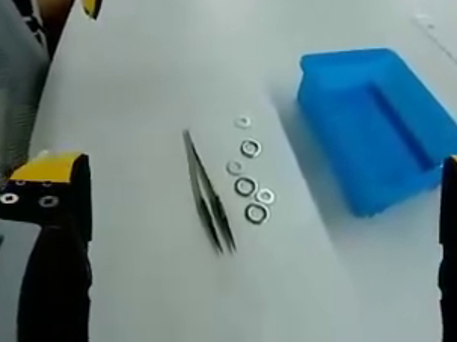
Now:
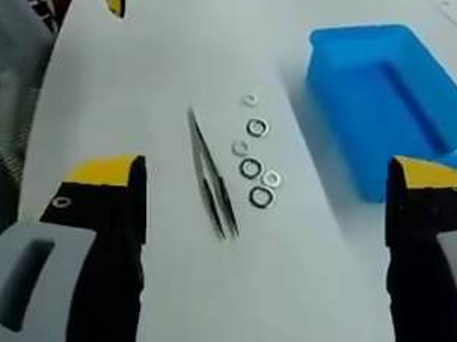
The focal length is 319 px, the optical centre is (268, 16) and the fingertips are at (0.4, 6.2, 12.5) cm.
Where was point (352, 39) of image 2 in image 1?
[340, 63]
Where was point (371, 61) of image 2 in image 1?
[359, 83]
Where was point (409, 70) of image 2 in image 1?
[395, 91]
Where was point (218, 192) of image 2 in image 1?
[215, 210]
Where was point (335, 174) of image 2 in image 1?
[326, 191]
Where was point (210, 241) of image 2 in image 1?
[208, 256]
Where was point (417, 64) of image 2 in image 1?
[403, 86]
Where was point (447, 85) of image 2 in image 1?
[432, 105]
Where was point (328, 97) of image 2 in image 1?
[318, 118]
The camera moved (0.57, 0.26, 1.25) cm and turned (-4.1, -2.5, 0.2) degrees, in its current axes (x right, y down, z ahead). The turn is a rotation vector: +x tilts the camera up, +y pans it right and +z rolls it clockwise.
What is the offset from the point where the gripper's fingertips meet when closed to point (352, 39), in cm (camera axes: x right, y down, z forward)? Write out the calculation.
In image 1: (340, 63)
Lens distortion: small
With the camera's turn undone = (340, 63) rotated by (4.1, 2.5, -0.2) degrees = (354, 40)
Parallax in x = 354 - 352 = 2 px, too small to triangulate
Estimated depth ≈ 31.9 cm
Right of the camera ≈ 8.6 cm
Down from the camera ≈ 2.4 cm
From the fingertips = (right, down, depth) - fingertips = (8.6, 2.4, 31.9) - (0.4, 6.2, 12.5) = (8.2, -3.8, 19.4) cm
Would closing now pinch that exact spot? no
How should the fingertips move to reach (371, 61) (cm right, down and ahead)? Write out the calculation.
In image 1: (359, 83)
Lens distortion: small
With the camera's turn undone = (359, 83) rotated by (4.1, 2.5, -0.2) degrees = (373, 60)
Parallax in x = 373 - 371 = 2 px, too small to triangulate
Estimated depth ≈ 34.5 cm
Right of the camera ≈ 11.7 cm
Down from the camera ≈ 5.0 cm
From the fingertips = (right, down, depth) - fingertips = (11.7, 5.0, 34.5) - (0.4, 6.2, 12.5) = (11.3, -1.2, 22.0) cm
Would closing now pinch that exact spot? no
